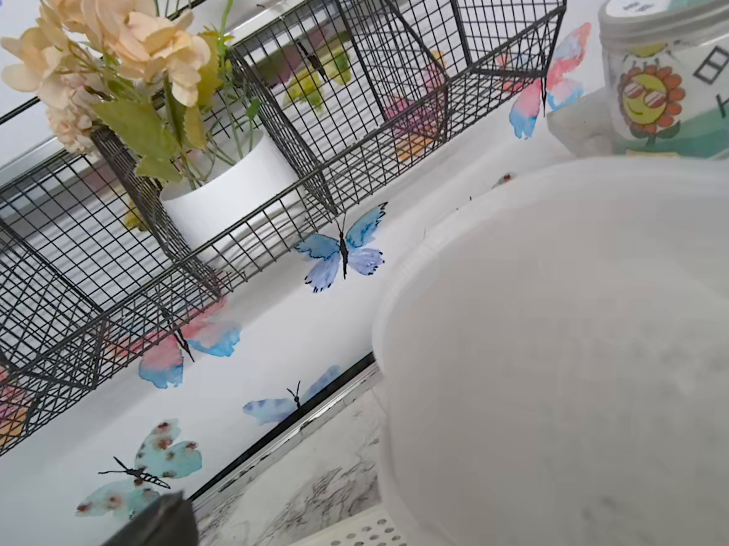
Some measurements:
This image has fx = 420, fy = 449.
What's the spacing between the jaw tips and the potted plant (m)? Leave out the unit. 0.239
